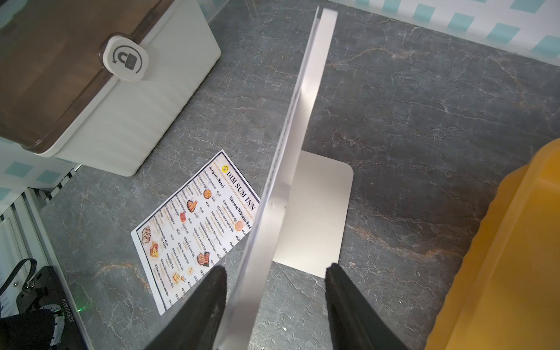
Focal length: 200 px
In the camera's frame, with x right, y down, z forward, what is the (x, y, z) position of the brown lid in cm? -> (-25.1, -14.2, 22.3)
